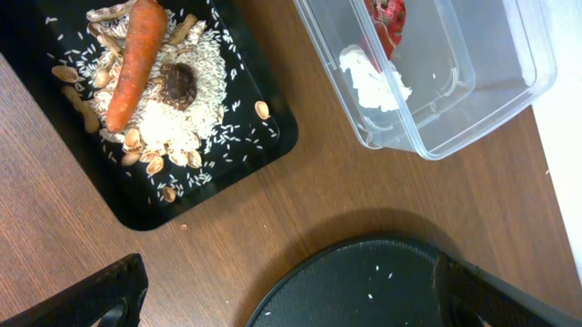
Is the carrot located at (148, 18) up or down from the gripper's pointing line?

up

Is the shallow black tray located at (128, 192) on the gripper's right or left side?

left

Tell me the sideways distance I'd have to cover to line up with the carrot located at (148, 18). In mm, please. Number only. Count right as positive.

-126

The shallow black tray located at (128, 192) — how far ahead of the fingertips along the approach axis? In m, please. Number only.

0.178

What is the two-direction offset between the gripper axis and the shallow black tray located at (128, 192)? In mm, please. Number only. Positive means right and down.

-162, 81

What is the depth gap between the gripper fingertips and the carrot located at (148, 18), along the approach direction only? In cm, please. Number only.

21.7

